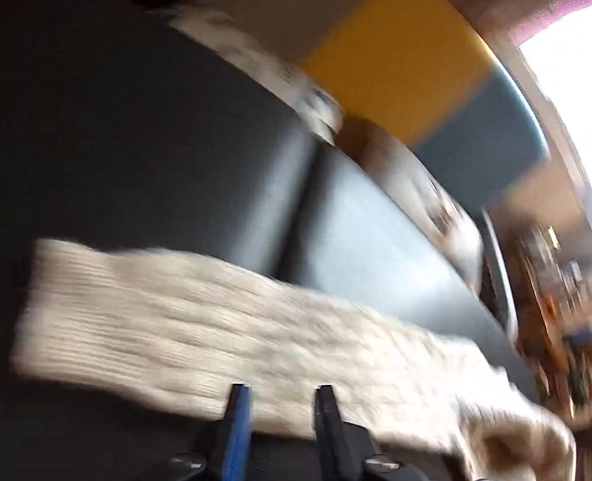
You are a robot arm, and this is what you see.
Estimate depth: the surface at (x=492, y=113).
925 mm.

Estimate depth: the surface at (x=336, y=217).
439 mm.

Estimate depth: the surface at (x=227, y=115).
406 mm.

